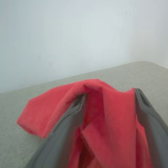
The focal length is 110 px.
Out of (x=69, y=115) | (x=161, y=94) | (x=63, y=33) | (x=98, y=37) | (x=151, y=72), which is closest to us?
(x=69, y=115)

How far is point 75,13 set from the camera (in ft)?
1.56

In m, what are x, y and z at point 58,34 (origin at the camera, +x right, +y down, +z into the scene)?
(-0.101, -0.198, 0.489)

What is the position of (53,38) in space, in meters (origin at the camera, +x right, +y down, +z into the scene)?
(-0.117, -0.182, 0.489)

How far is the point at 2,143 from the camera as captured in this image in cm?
20.1

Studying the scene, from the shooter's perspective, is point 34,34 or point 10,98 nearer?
point 10,98

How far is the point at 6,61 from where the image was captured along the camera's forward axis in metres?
0.46

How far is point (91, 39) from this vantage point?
1.811 feet

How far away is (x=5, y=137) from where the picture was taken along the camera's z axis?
0.21 m

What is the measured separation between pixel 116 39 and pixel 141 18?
19.9 cm

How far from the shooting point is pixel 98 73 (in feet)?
1.40

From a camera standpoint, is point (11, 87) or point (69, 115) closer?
point (69, 115)

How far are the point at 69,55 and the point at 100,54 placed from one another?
0.547ft

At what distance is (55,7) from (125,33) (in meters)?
0.37

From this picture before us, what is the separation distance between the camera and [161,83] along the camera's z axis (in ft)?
1.15

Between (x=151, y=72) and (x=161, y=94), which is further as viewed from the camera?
(x=151, y=72)

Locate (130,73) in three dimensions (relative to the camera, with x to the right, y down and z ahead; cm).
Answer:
(18.1, -4.2, 41.8)

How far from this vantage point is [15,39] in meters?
0.45

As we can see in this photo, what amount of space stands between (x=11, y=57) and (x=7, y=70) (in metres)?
0.05

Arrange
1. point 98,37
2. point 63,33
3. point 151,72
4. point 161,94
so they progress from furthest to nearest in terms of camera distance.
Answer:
point 98,37
point 63,33
point 151,72
point 161,94

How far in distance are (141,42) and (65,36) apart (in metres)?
0.49

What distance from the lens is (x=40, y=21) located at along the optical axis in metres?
0.45

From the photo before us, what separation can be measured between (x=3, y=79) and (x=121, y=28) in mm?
581
